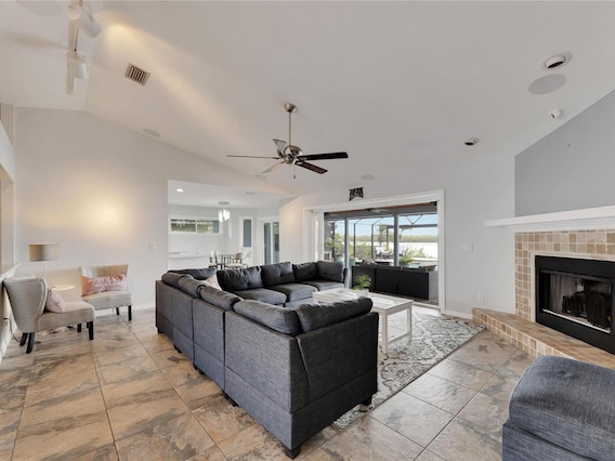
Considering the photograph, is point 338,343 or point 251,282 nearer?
point 338,343

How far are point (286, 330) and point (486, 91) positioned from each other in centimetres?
297

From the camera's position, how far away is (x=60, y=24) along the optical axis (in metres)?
3.15

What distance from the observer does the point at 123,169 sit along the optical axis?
5453 mm

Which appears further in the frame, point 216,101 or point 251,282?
point 251,282

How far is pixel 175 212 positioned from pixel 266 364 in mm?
9125

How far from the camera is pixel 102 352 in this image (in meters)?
3.51

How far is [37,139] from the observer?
479 cm

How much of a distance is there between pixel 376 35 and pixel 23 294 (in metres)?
4.50

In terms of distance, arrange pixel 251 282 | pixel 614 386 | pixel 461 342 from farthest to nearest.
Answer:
pixel 251 282 > pixel 461 342 > pixel 614 386

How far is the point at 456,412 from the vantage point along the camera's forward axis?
217 cm

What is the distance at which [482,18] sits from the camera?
6.97 feet

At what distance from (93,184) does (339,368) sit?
17.4 ft

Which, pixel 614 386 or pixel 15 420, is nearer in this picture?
pixel 614 386

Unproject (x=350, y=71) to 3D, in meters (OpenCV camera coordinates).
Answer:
(0.44, -1.60, 2.95)

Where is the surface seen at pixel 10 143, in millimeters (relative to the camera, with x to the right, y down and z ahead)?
(-4223, -1240, 4409)

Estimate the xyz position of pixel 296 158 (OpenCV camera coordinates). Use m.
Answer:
(-0.13, -0.87, 3.55)

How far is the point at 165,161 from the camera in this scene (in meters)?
5.84

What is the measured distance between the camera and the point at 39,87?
4.20m

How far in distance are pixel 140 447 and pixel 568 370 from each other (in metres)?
2.67

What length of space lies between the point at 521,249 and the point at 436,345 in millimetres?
1822

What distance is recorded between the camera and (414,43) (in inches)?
96.8

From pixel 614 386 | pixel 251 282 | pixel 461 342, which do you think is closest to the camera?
pixel 614 386
